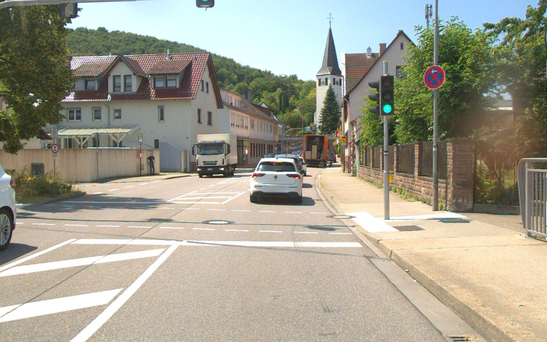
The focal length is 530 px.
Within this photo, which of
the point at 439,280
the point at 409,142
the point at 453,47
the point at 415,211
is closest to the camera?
the point at 439,280

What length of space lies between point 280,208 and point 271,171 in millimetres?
1909

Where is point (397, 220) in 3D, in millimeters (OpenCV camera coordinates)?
(2883, 1088, 12282)

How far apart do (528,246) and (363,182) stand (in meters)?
19.6

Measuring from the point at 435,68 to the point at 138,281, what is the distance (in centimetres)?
1004

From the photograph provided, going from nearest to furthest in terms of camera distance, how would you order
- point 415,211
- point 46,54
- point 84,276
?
point 84,276
point 415,211
point 46,54

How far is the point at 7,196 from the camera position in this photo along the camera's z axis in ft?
27.8

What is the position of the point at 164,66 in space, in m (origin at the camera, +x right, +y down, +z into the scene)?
(-11.04, -10.02, 53.41)

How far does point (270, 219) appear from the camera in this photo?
1282 cm

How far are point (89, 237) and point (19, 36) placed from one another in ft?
33.1

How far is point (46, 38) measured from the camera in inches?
668

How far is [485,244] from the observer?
27.3 ft

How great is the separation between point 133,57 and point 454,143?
159ft

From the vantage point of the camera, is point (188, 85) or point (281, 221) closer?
point (281, 221)

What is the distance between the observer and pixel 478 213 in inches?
505

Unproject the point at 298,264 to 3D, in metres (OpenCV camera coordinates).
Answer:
(0.37, 1.27, 7.60)

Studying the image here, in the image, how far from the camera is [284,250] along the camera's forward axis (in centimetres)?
873

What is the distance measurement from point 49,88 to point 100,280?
557 inches

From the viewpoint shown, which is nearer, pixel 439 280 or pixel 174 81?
pixel 439 280

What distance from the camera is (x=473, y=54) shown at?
43.9 ft

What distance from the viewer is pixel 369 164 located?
2999cm

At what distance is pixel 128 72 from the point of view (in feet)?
171

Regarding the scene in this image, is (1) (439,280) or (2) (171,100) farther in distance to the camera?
(2) (171,100)
